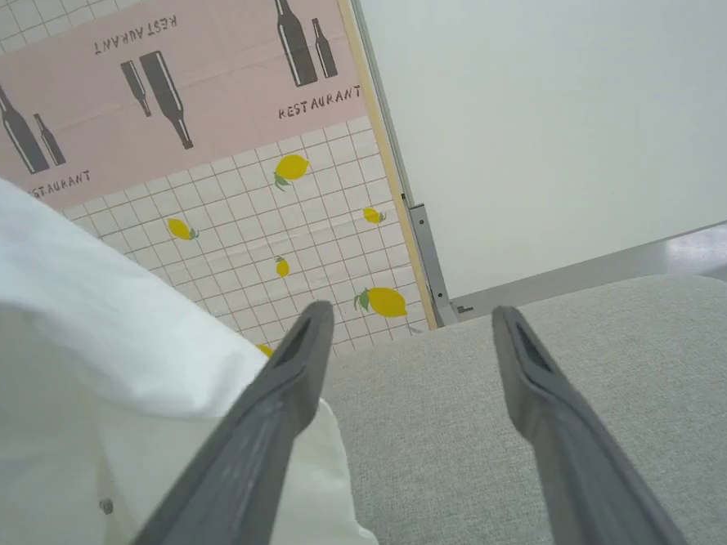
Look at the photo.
**Question:** What's farther from the viewpoint: the surface at (495, 219) or the surface at (78, 127)?
**Answer:** the surface at (495, 219)

**Question:** What's farther from the viewpoint: the surface at (125, 225) or the surface at (161, 34)?
**Answer:** the surface at (125, 225)

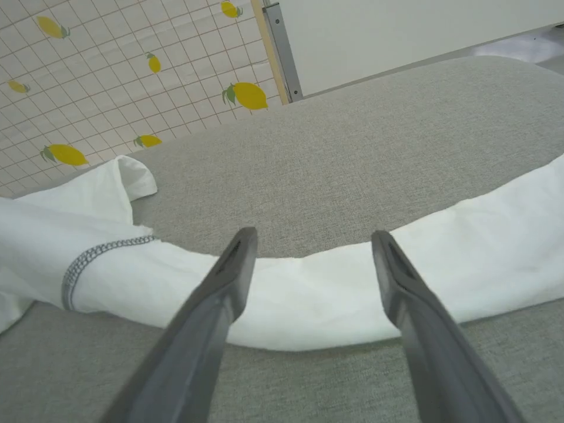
**Question:** What's farther from the viewpoint: the surface at (284, 182) or the surface at (87, 156)?
**Answer:** the surface at (87, 156)

**Question:** What's farther from the viewpoint: the surface at (252, 72) or the surface at (382, 336)?
**Answer:** the surface at (252, 72)

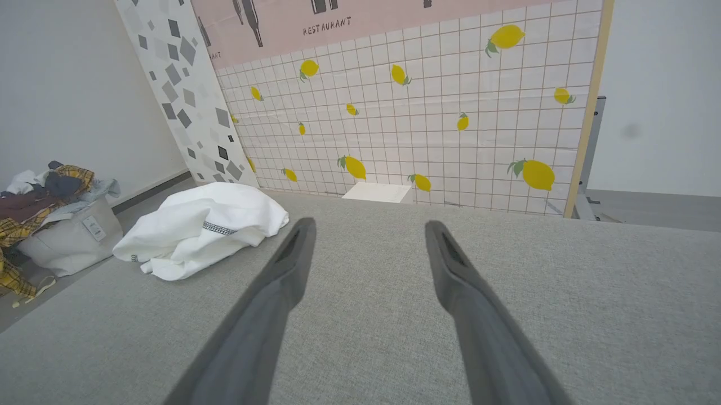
**Question:** What's farther from the viewpoint: the surface at (326, 133) or the surface at (217, 343)?
**Answer:** the surface at (326, 133)

**Question:** What's farther from the viewpoint: the surface at (199, 163) or the surface at (251, 376)?
**Answer:** the surface at (199, 163)

